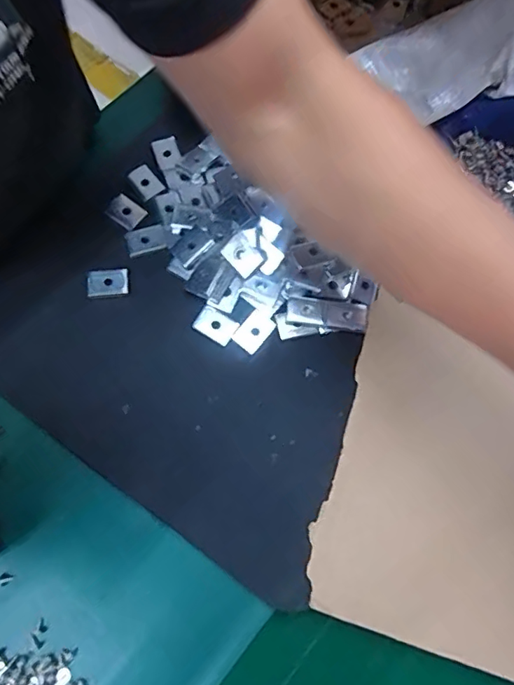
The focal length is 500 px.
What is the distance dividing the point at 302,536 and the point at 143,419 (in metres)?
0.125

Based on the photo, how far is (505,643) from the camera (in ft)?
0.972

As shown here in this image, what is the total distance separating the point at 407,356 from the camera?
0.355 meters

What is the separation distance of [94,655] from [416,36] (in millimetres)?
442

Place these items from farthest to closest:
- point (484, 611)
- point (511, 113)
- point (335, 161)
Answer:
point (511, 113) > point (484, 611) > point (335, 161)

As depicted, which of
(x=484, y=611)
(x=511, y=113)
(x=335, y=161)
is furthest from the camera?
(x=511, y=113)

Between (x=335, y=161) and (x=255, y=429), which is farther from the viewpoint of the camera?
(x=255, y=429)

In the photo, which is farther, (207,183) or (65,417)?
(207,183)

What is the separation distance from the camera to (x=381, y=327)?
35.6 centimetres

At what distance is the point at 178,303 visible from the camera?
356mm

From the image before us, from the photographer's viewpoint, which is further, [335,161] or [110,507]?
[110,507]

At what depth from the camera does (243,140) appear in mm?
270

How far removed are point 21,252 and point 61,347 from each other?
3.06 inches

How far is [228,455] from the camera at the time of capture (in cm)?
32.6

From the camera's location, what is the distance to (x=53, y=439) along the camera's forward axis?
329 mm

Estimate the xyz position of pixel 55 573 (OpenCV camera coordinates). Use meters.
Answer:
(-0.123, 0.141, 0.307)

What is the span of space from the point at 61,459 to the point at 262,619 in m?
0.160

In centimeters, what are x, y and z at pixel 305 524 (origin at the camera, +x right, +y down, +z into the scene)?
(3.0, 11.3, 31.2)

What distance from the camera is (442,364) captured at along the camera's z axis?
356 mm

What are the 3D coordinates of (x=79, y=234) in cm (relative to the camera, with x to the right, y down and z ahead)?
(-13.0, -7.9, 36.9)

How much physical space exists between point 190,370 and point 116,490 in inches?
3.55

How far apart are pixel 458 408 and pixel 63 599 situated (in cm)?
28.3

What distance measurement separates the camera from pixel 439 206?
0.235 meters
